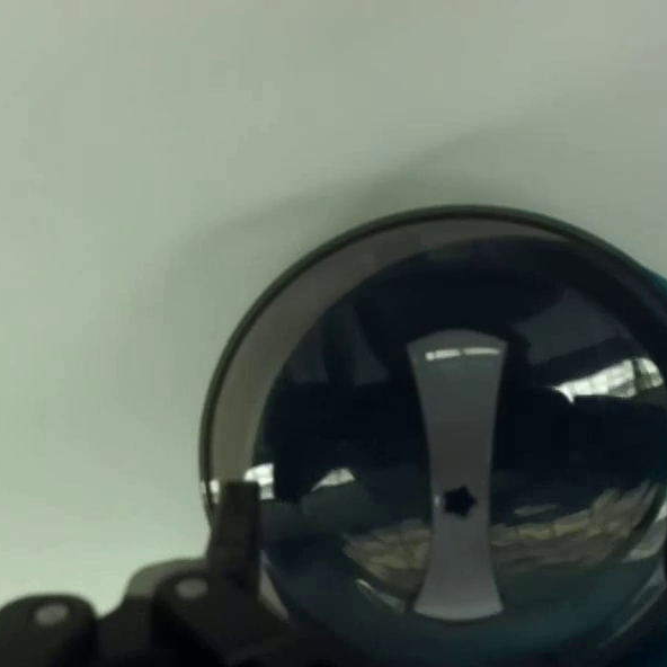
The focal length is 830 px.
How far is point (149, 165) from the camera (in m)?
0.209
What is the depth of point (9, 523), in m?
0.238
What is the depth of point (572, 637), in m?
0.190
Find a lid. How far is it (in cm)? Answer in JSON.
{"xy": [461, 412], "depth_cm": 18.3}
